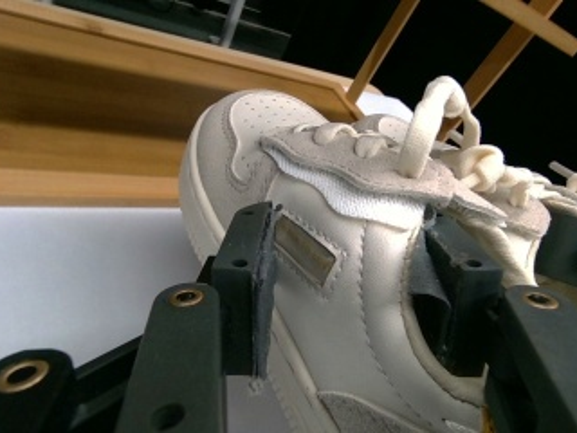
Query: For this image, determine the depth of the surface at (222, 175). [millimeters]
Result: Approximately 129 millimetres.
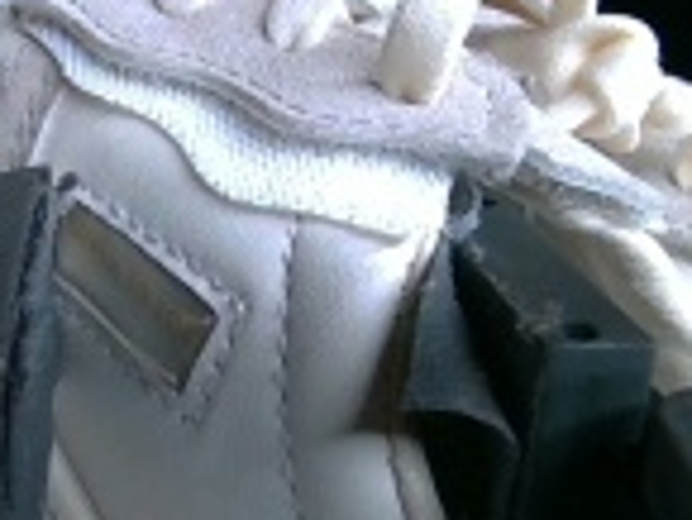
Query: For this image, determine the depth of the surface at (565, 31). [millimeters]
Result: Approximately 146 millimetres.
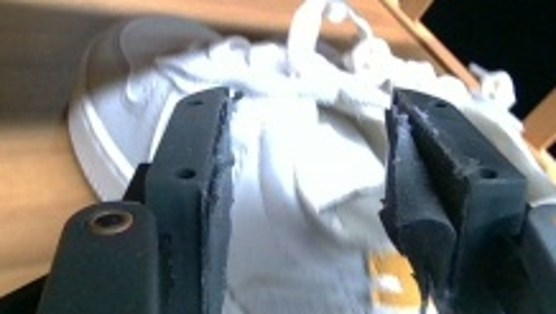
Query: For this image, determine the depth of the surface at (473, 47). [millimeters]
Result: Approximately 1181 millimetres.
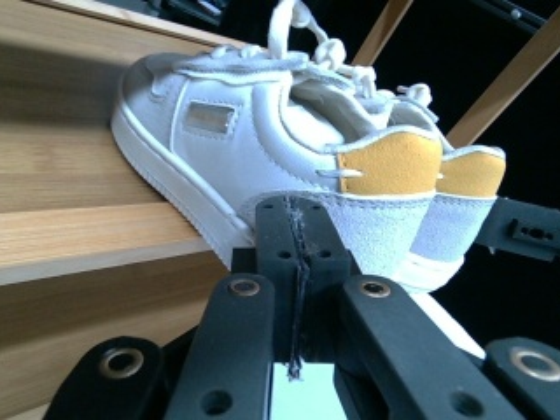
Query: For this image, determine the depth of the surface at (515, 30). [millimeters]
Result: Approximately 982 millimetres.
